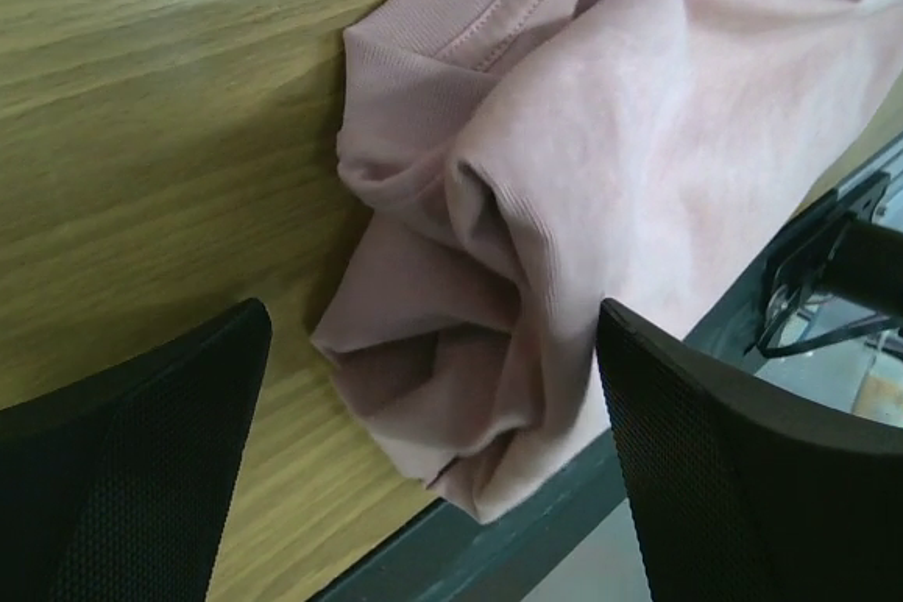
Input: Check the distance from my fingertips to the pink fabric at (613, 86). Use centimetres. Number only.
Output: 6.9
